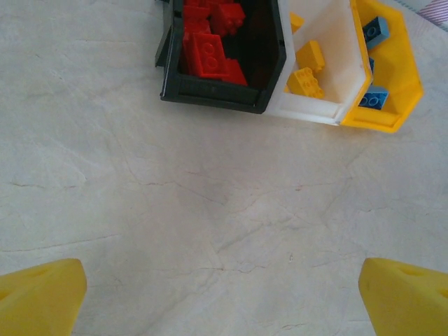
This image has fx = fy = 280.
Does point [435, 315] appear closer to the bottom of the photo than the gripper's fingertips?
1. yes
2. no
1. yes
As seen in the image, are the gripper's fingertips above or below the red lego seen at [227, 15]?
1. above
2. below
2. below
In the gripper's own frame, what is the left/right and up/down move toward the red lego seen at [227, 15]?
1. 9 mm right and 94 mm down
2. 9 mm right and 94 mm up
2. 9 mm right and 94 mm up
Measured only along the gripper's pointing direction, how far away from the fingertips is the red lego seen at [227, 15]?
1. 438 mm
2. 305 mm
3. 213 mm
2. 305 mm
